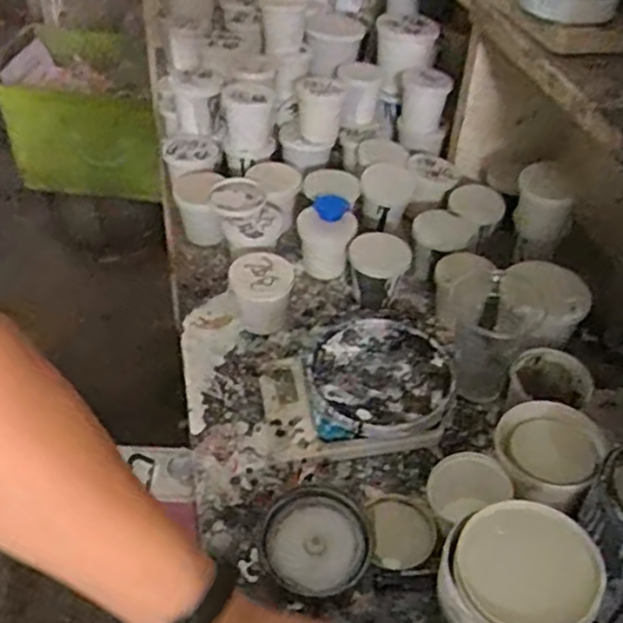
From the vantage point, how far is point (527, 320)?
734 mm

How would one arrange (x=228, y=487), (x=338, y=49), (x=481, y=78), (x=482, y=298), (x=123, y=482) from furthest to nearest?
(x=338, y=49), (x=481, y=78), (x=482, y=298), (x=228, y=487), (x=123, y=482)

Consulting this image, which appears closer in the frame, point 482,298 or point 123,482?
point 123,482

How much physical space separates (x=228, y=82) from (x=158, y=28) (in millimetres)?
320

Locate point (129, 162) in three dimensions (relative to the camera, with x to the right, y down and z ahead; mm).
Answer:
(-422, -347, 1647)

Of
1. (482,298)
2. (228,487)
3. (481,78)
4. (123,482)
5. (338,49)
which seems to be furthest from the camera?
(338,49)

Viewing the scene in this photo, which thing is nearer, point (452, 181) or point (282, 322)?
point (282, 322)

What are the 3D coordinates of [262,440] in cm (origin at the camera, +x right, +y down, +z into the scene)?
(-4.9, 13.0, 69.6)

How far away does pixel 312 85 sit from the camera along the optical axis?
93.0 cm

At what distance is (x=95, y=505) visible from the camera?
368 millimetres

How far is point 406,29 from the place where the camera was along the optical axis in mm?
1028

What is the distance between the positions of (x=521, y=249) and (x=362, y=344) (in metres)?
0.282

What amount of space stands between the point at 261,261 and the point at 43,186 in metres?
1.087

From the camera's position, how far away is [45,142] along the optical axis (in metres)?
1.643

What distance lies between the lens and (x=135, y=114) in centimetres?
158.9

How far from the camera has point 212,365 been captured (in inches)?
30.59

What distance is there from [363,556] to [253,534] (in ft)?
0.325

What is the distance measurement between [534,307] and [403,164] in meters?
0.306

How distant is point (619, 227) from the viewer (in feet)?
2.855

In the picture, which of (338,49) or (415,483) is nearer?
(415,483)

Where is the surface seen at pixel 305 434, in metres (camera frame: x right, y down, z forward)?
(-0.006, 0.121, 0.685)

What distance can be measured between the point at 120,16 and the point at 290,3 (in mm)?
804

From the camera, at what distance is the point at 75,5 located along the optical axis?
1.675 m
